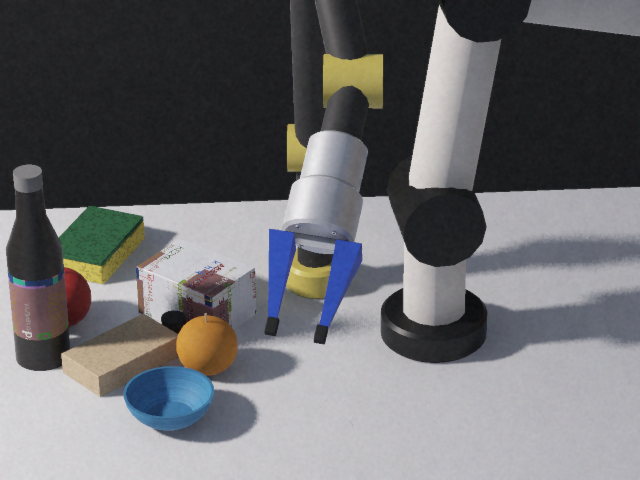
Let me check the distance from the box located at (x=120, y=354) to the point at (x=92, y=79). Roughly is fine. Approx. 2 ft
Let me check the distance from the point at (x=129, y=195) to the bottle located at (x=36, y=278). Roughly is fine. Approx. 2 ft
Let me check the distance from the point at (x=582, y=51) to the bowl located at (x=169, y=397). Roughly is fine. Approx. 3 ft
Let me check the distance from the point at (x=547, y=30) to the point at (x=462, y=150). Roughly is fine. Approx. 2 ft
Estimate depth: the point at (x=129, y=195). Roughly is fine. Approx. 10 ft
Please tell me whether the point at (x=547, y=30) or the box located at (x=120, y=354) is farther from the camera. The point at (x=547, y=30)
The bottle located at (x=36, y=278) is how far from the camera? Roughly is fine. Approx. 8 ft
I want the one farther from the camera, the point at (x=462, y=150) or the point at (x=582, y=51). The point at (x=582, y=51)
